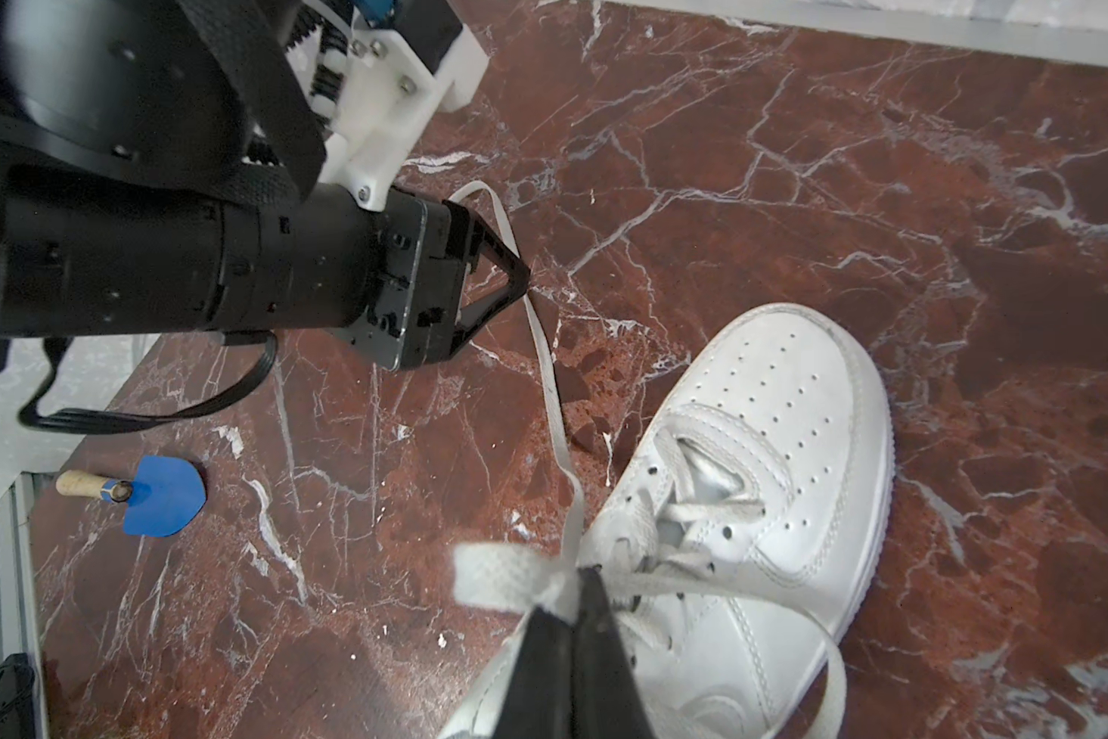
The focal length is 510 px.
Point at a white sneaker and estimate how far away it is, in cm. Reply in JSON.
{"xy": [737, 529], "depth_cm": 18.2}
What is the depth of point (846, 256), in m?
0.27
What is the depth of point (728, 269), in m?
0.29
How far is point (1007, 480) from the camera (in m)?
0.20
